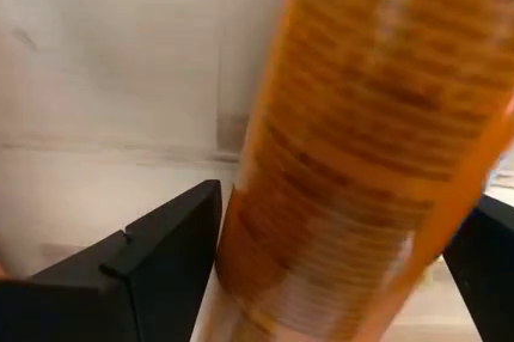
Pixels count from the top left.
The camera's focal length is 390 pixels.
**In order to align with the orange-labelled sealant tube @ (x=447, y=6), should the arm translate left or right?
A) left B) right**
B) right

